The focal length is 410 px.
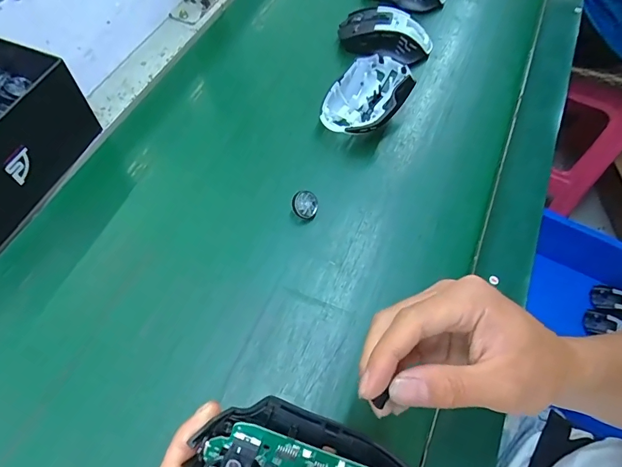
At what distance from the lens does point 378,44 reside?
503mm

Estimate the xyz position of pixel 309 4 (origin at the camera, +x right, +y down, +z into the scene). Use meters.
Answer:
(-0.002, -0.326, 0.589)

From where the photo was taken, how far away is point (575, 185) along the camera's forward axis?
116.1 centimetres

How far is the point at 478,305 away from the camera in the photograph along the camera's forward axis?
8.54 inches

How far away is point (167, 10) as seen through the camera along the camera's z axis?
0.546 metres

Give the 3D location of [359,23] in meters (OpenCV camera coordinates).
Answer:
(0.060, -0.261, 0.514)

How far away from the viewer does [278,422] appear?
0.205m

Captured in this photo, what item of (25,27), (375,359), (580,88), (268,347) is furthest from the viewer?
(580,88)

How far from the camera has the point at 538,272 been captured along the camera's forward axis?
3.498 ft

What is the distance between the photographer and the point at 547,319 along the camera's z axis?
1094 millimetres

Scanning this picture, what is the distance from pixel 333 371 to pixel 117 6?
550 mm

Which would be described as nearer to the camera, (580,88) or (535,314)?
(580,88)

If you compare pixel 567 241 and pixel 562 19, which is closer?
pixel 562 19

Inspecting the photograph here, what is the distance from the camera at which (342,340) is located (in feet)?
1.125

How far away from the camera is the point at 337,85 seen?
45.1 centimetres

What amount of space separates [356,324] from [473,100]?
0.320 metres

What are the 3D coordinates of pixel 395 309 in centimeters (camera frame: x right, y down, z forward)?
(4.8, 4.3, 23.1)

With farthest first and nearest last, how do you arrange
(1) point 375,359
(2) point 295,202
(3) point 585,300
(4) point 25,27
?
1. (3) point 585,300
2. (4) point 25,27
3. (2) point 295,202
4. (1) point 375,359

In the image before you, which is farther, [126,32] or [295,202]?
[126,32]

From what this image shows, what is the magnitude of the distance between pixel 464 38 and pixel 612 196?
0.907 meters

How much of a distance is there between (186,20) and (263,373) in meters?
0.462

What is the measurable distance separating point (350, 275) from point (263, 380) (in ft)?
0.388

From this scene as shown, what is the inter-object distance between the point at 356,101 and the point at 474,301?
0.305 meters
